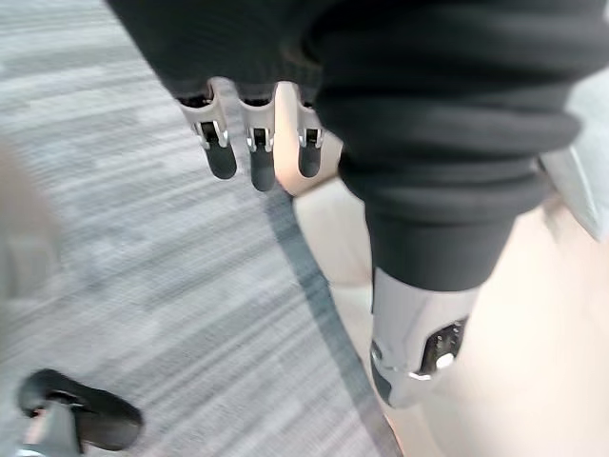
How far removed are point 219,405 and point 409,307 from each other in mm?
595

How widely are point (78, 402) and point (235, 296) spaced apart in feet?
0.94

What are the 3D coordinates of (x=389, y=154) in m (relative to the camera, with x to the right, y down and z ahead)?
(0.016, -0.017, 0.058)

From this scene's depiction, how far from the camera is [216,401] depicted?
54.9cm

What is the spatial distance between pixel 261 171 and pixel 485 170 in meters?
0.14

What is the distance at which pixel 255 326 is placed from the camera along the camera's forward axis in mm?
608

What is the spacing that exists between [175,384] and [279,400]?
0.21 metres

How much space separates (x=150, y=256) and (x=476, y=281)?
58.0cm

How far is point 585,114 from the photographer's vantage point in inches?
13.66

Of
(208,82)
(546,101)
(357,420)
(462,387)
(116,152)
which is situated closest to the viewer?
(546,101)

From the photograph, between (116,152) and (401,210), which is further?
(116,152)

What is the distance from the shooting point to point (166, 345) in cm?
52.8

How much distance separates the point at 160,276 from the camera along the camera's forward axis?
543 mm

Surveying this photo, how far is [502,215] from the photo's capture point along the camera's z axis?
0.202 feet

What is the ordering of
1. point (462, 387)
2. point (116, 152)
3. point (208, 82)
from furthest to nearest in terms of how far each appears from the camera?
point (116, 152), point (462, 387), point (208, 82)

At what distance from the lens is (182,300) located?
0.55m

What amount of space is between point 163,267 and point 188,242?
0.07 m

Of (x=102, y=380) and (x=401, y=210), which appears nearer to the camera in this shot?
(x=401, y=210)

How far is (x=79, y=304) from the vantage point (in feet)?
1.55

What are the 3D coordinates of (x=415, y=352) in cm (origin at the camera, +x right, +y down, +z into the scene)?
(3.2, 3.5, 8.7)

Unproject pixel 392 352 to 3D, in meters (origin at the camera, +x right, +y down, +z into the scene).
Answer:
(0.026, 0.037, 0.091)

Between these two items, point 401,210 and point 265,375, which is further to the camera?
point 265,375

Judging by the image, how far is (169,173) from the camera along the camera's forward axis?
0.58 meters
